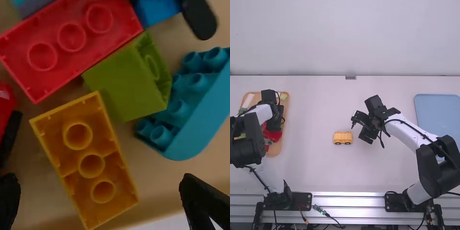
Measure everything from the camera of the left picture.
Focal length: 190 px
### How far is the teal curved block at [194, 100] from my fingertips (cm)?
approx. 6.3 cm

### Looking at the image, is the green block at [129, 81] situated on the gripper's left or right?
right

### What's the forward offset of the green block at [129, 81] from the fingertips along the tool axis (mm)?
approx. 11 mm

